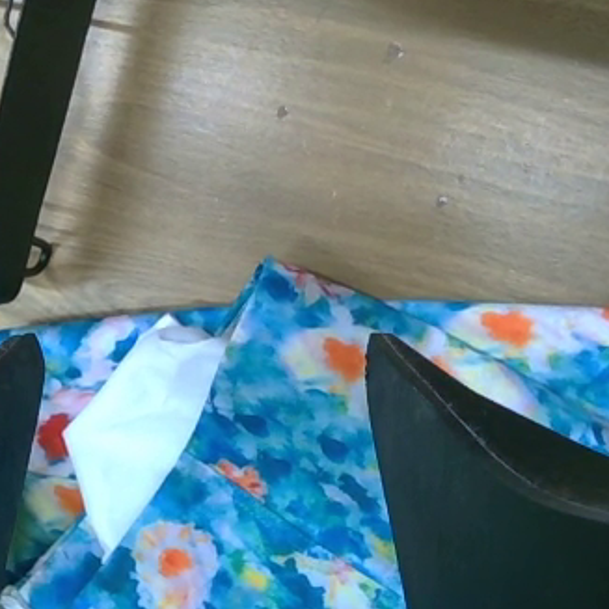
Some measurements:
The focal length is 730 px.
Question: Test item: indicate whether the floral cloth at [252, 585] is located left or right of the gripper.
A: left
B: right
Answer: B: right

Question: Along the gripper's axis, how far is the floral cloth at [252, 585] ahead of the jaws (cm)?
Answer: 0.5 cm.

